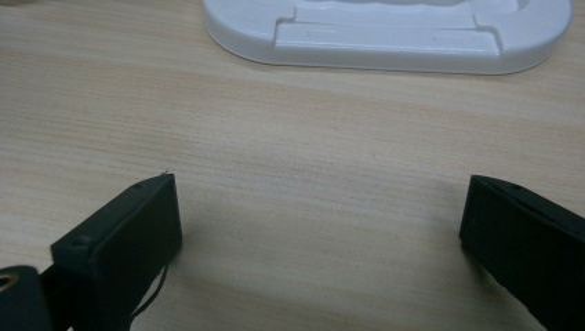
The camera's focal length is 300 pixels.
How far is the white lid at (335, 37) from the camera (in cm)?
12.7
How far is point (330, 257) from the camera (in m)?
0.095
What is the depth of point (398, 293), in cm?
9.0
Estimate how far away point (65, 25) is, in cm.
14.7
